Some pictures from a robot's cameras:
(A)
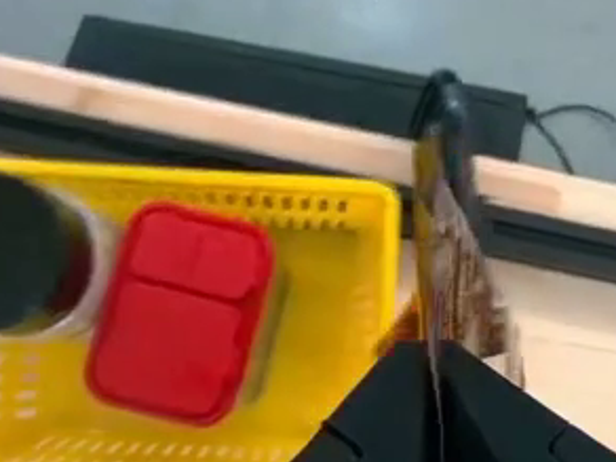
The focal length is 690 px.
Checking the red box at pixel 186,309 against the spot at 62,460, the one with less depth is the red box at pixel 186,309.
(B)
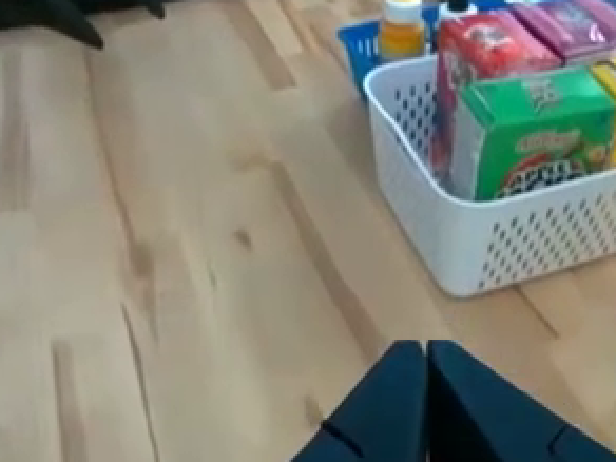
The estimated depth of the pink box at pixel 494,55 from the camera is 37.4 cm.
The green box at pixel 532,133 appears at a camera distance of 34.0 cm.
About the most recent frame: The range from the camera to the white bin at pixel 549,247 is 39.5 cm.
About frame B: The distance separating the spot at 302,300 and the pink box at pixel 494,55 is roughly 18.0 cm.
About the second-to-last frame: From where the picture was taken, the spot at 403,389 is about 8.5 cm away.
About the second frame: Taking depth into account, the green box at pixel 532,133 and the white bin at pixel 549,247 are 8.6 cm apart.
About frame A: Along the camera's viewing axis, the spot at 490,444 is 6.9 cm out.
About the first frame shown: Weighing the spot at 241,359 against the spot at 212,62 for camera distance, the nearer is the spot at 241,359.
